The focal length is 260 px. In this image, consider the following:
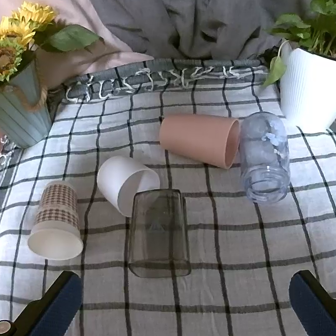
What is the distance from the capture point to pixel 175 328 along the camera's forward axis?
24.2 cm

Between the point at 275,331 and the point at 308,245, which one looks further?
the point at 308,245

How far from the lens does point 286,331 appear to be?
21.8cm

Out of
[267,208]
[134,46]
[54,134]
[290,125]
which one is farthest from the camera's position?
[134,46]

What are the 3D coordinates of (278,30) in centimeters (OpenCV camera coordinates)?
(15.4, -20.5, 31.0)

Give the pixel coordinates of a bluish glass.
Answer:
[265,159]

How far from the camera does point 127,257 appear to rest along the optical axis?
1.008 feet

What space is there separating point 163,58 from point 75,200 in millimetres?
355

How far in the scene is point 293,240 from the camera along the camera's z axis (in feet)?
0.946

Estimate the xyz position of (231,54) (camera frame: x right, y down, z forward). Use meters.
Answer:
(0.128, -0.241, 0.491)

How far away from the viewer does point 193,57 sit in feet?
1.708

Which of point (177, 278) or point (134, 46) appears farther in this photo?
point (134, 46)

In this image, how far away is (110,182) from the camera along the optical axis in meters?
0.312

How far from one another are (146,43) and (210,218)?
0.442 metres

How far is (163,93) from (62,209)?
0.321 metres

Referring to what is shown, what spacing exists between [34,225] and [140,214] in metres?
0.135

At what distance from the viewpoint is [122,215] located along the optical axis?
348 mm

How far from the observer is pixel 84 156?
1.430ft
